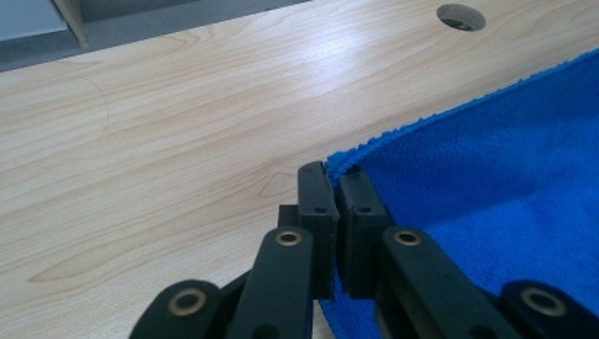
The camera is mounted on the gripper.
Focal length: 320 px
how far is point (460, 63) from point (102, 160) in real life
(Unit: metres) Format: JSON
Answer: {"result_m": 0.292}
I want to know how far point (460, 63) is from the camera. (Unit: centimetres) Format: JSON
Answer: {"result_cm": 27.7}
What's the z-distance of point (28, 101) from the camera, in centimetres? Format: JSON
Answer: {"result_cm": 22.8}
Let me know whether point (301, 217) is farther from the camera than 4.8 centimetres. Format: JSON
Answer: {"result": true}
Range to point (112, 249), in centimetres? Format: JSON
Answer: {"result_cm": 17.1}
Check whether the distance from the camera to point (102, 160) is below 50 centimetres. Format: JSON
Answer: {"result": true}
